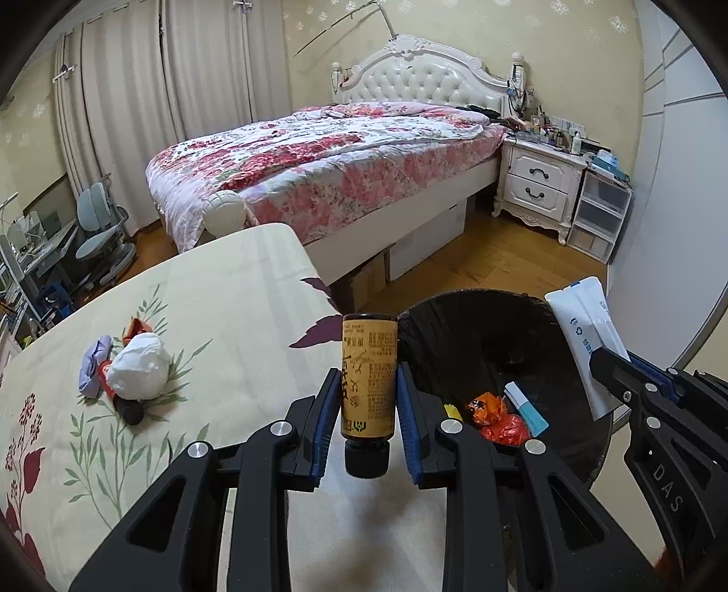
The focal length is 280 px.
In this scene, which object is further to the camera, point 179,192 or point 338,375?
point 179,192

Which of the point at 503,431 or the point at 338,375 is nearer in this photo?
the point at 338,375

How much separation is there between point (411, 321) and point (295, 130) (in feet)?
3.785

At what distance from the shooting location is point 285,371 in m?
0.181

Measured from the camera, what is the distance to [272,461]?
0.063 metres

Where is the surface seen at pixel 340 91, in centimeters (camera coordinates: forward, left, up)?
(222.0, 26.0, 217.7)

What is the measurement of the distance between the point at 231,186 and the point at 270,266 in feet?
1.308

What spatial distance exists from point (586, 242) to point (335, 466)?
1.870 m

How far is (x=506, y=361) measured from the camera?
350 mm

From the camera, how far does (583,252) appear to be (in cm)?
134.3

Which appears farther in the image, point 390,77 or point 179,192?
point 390,77

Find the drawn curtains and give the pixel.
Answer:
(136, 105)

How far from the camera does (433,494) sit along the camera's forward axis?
0.123 m

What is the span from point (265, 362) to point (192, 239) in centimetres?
49.1

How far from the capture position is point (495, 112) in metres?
1.354

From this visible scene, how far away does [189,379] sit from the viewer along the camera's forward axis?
175 millimetres

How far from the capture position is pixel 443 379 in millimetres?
320

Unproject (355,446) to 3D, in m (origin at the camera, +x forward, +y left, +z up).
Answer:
(0.100, 0.004, -0.055)
